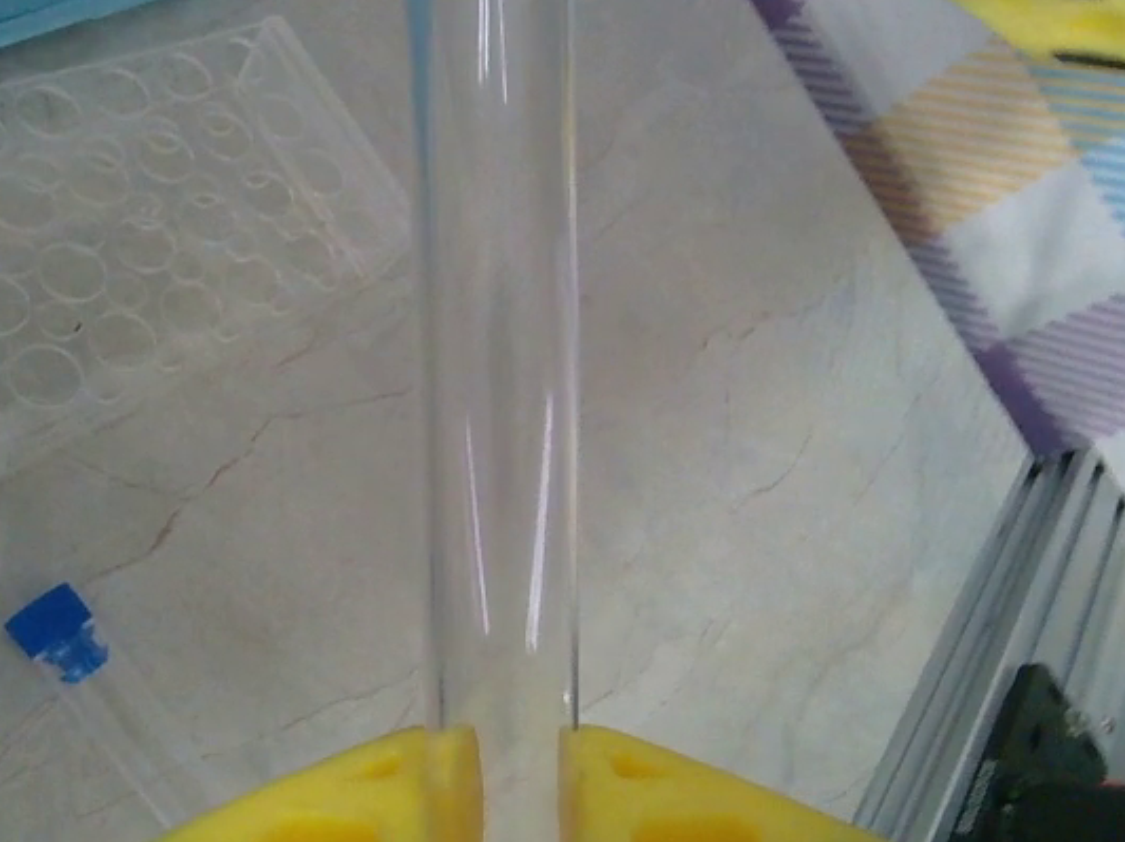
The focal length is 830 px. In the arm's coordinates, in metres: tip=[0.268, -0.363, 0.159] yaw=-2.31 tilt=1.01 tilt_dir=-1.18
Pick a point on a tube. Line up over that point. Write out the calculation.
Tube: pixel (511, 283)
Where the gripper would land: (186, 803)
Offset right in the image ~ 0.090 m
Offset up in the image ~ 0.178 m
Image right, in the arm's axes = (cos(yaw), sin(yaw)) = (cos(-2.31), sin(-2.31)) = (-0.674, -0.739)
Image up, in the arm's axes = (-sin(yaw), cos(yaw)) = (0.739, -0.674)
Move = offset right * image right + offset up * image up = 0.090 * (-0.674, -0.739) + 0.178 * (0.739, -0.674) = (0.071, -0.186) m
New position = tip + move = (0.268, -0.363) + (0.071, -0.186) = (0.339, -0.549) m
Length of the move = sqrt(0.071**2 + (-0.186)**2) = 0.199 m
Lined up to begin with (within 0.02 m)? 0.199 >= 0.02, so no
